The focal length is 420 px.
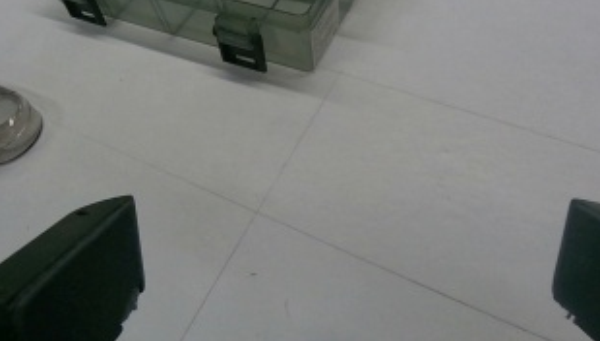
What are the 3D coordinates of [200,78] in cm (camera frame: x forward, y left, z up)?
(24.7, 5.7, 5.3)

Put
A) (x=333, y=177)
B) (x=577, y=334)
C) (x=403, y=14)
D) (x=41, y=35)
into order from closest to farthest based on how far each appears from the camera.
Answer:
(x=577, y=334) < (x=333, y=177) < (x=403, y=14) < (x=41, y=35)

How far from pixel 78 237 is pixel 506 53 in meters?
0.232

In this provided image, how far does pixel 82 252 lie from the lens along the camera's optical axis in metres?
0.069

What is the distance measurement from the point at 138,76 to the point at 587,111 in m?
0.245

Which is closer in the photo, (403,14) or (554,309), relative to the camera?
(554,309)

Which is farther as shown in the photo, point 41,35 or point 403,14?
point 41,35

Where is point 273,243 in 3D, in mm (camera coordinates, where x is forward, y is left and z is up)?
(191, 12, -33)

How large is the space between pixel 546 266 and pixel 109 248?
0.558 feet

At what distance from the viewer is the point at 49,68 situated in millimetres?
267

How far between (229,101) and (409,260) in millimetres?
128

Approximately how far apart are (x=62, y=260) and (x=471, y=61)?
0.734 ft

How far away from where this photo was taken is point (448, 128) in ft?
0.692

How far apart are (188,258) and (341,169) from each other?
0.083 m

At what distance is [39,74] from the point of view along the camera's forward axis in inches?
10.46

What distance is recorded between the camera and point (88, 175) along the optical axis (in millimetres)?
223

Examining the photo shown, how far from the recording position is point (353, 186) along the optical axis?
201 mm

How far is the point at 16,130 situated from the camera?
8.86 inches

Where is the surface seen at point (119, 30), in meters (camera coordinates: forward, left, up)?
(0.276, 0.116, 0.090)

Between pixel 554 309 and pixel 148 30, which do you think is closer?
pixel 554 309

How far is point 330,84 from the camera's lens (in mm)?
234

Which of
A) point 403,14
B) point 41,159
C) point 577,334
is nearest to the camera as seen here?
point 577,334

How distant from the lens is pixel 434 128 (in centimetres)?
21.2
